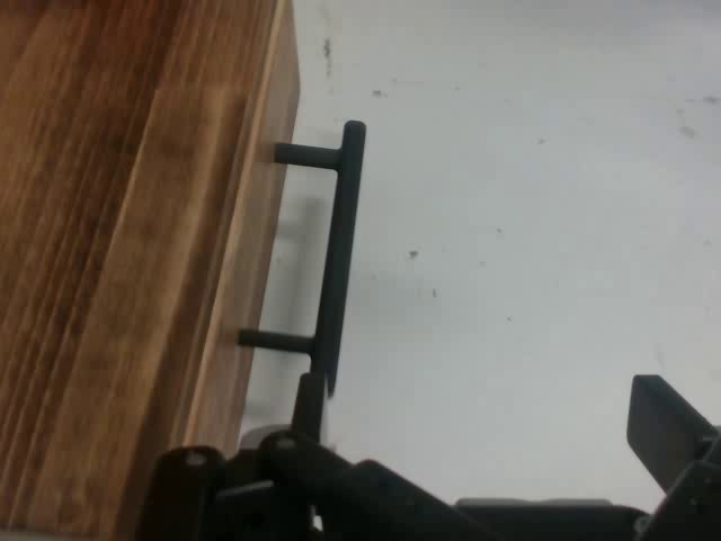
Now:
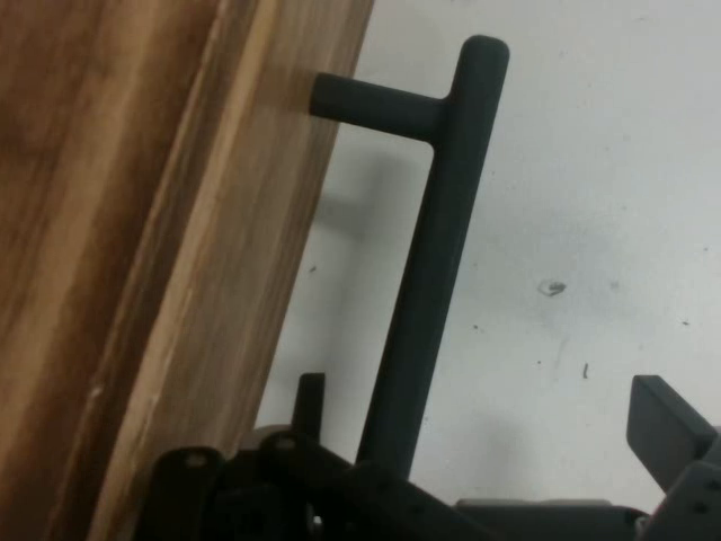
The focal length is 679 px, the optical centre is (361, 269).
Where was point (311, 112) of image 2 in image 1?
[275, 161]
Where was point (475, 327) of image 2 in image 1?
[372, 278]
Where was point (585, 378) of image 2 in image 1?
[434, 296]
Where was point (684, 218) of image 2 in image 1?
[473, 213]
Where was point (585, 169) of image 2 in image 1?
[419, 195]
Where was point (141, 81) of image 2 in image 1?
[219, 125]
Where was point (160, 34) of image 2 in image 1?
[224, 109]
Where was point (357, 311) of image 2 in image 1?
[306, 278]
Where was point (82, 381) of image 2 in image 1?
[212, 227]
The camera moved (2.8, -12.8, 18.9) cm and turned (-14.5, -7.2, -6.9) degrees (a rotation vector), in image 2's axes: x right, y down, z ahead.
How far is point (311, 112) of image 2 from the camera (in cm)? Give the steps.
Match in image 1: (275, 161)
Lens distortion: small
With the camera's turn undone = (275, 161) rotated by (14.5, 7.2, 6.9) degrees = (383, -30)
Disparity in y = -30 - 112 = -142 px
Pixels from centre = -30 - 269 = -299 px
Depth = (focal length · move down - pixels from centre · move ahead) / disparity = (679 · (-12.8) - (-299) · 18.9) / (-142) = (-8691.2 - (-5651.1)) / (-142) = -3040.1 / (-142) = 21.4 cm
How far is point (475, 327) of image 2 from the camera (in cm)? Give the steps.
Match in image 1: (372, 278)
Lens distortion: small
With the camera's turn undone = (372, 278) rotated by (14.5, 7.2, 6.9) degrees = (469, 109)
Disparity in y = 109 - 327 = -218 px
Pixels from centre = 109 - 269 = -160 px
Depth = (focal length · move down - pixels from centre · move ahead) / disparity = (679 · (-12.8) - (-160) · 18.9) / (-218) = (-8691.2 - (-3024)) / (-218) = -5667.2 / (-218) = 26.0 cm
